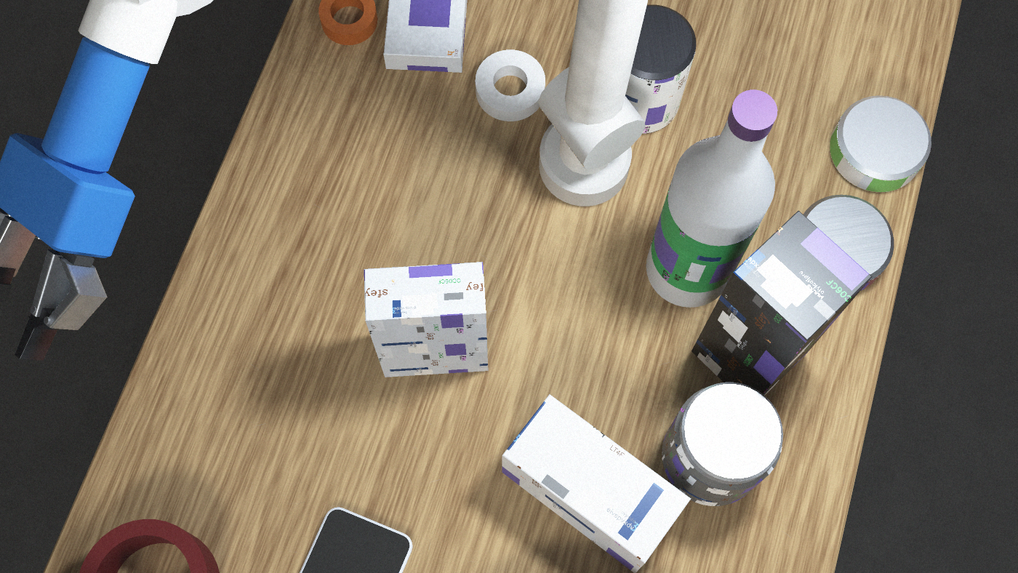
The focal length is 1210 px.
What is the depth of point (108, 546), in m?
0.95
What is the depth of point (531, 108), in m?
1.12
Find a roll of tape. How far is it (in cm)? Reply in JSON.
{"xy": [349, 30], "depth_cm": 114.2}
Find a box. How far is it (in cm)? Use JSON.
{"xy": [778, 305], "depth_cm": 85.9}
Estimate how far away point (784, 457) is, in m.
1.03
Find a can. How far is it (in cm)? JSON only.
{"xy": [880, 144], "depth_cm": 108.8}
